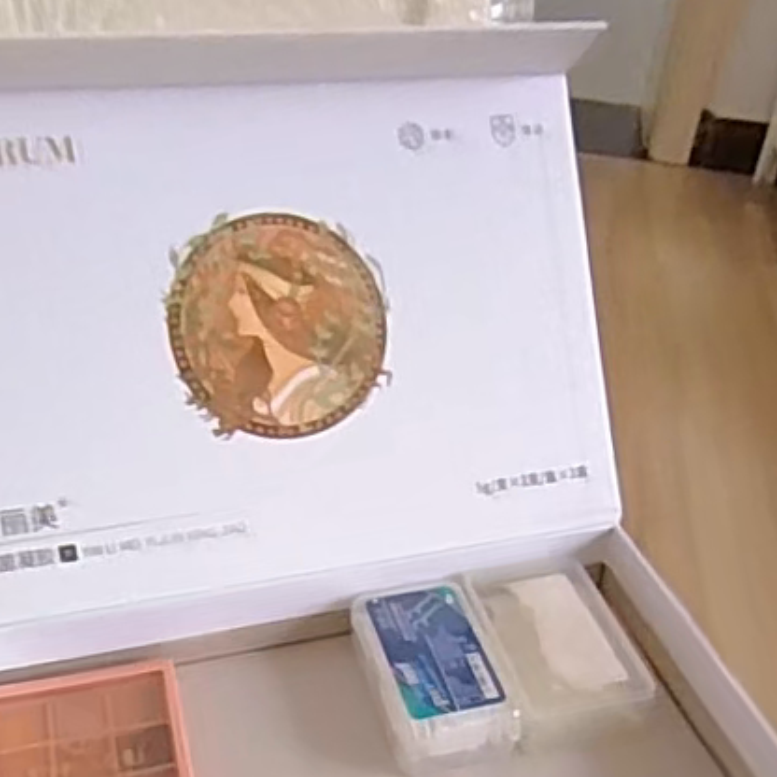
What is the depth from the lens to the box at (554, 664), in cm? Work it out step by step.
Edge pixels: (544, 569), (594, 729)
Real size parallel to the image plane ≈ 7.2 cm
Size in the image = √((594 - 544)² + (729 - 569)²) = 168 px
Focal length ≈ 1040 px
Depth = focal length × real size / size in the image = 1040 × 7.2 / 168 = 44.6 cm
